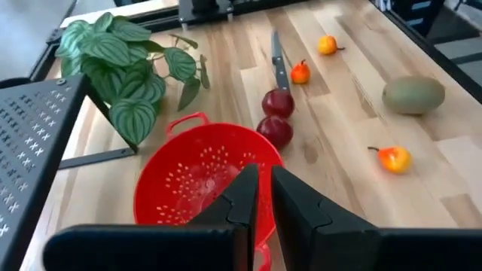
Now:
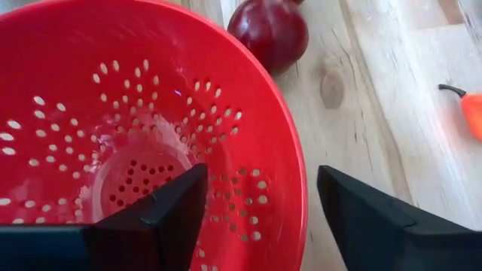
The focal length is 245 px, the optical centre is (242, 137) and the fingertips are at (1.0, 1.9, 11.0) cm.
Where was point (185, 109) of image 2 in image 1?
[239, 165]
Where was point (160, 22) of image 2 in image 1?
[230, 131]
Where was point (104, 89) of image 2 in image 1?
[204, 159]
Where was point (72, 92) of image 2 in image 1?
[192, 161]
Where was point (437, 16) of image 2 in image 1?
[363, 115]
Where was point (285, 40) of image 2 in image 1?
[281, 133]
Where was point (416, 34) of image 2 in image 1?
[353, 125]
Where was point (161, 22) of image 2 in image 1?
[230, 131]
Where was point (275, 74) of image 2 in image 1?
[280, 149]
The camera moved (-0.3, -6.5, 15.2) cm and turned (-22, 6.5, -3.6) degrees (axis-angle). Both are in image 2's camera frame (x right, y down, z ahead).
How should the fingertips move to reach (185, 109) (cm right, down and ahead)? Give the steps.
Same point in image 1: (239, 165)
Lens distortion: small
Without the rotation = (239, 165) rotated by (22, -6.5, 3.6) degrees = (211, 68)
Shift in y = 68 - 109 = -41 px
Pixels from centre = 68 - 137 = -69 px
Depth = (focal length · move down - pixels from centre · move ahead) / shift = (245 · (-6.5) - (-69) · 15.2) / (-41) = (-1592.5 - (-1048.8)) / (-41) = -543.7 / (-41) = 13.3 cm
Right of the camera = (x - centre x) · depth / focal length = (185 - 242) · 13.3 / 245 = -3.1 cm
Down from the camera = (y - centre y) · depth / focal length = (109 - 137) · 13.3 / 245 = -1.5 cm
From the fingertips = (right, down, depth) - fingertips = (-3.1, -1.5, 13.3) - (1.0, 1.9, 11.0) = (-4.1, -3.4, 2.3) cm
Would the fingertips close on that exact spot? no
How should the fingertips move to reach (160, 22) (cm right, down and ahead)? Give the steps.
Same point in image 1: (230, 131)
Lens distortion: too large to triangulate
Depth ≈ 9.4 cm
Right of the camera = (x - centre x) · depth / focal length = (160 - 242) · 9.4 / 245 = -3.1 cm
Down from the camera = (y - centre y) · depth / focal length = (22 - 137) · 9.4 / 245 = -4.4 cm
From the fingertips = (right, down, depth) - fingertips = (-3.1, -4.4, 9.4) - (1.0, 1.9, 11.0) = (-4.1, -6.3, -1.6) cm
Would the fingertips close on that exact spot? no
